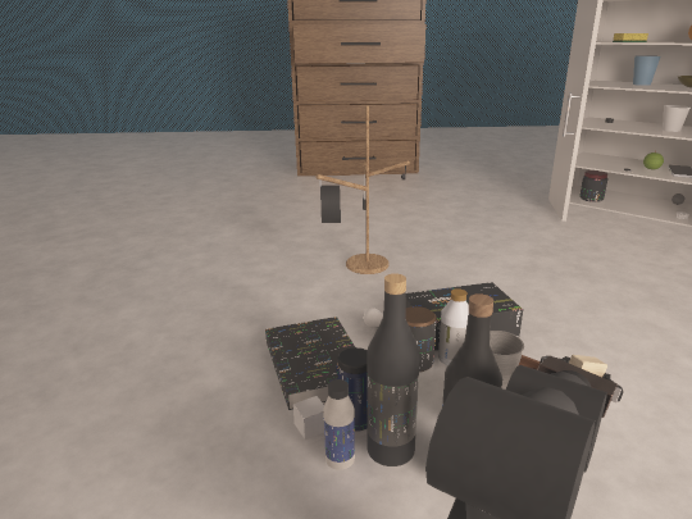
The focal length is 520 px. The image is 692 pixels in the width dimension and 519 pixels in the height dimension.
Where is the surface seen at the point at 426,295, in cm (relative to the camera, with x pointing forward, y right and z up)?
(114.7, 17.9, -8.1)

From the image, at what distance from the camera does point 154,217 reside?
74.45 inches

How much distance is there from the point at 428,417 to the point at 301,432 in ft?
0.716

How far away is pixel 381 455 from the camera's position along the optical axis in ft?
2.560

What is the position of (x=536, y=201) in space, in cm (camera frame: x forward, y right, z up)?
(200.2, 74.6, 22.5)

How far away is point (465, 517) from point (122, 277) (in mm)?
1220

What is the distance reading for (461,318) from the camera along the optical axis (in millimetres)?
975

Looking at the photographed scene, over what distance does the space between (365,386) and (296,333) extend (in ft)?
0.971

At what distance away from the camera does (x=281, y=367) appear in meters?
0.969

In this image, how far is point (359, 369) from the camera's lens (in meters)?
0.802

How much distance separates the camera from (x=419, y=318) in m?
0.975

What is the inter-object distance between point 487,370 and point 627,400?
0.431 m

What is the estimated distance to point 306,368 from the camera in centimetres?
96.4

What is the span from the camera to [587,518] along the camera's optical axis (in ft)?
2.261

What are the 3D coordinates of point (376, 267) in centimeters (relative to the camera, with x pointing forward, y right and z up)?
(142.6, 8.4, -2.2)

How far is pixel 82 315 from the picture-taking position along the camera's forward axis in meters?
1.234

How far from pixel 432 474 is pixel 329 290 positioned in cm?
96.9

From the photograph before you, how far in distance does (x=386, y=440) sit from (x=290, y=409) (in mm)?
214
